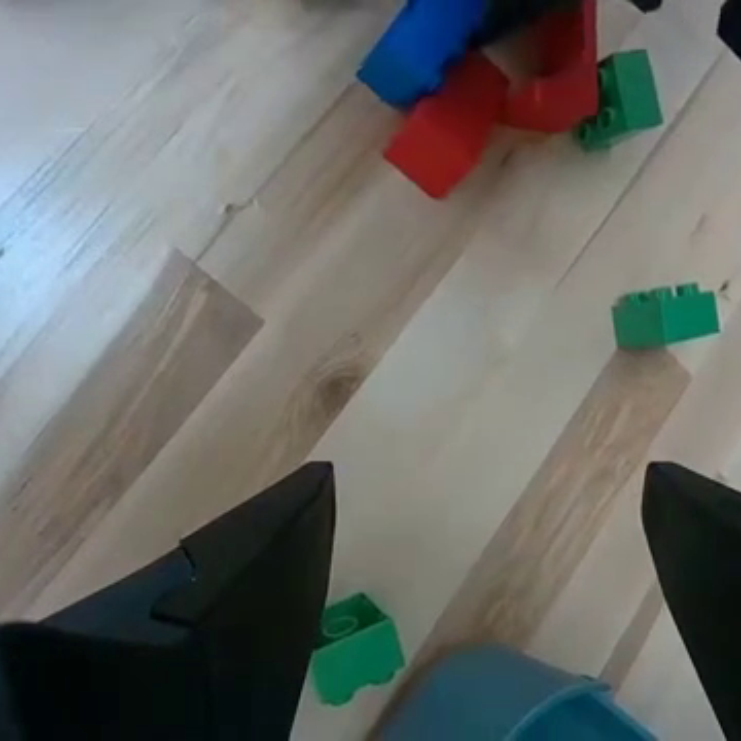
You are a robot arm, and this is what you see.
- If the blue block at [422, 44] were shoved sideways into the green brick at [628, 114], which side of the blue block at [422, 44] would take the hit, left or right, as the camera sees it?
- Right
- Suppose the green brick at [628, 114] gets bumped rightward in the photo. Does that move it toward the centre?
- No
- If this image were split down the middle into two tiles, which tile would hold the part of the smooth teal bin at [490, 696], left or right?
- Right
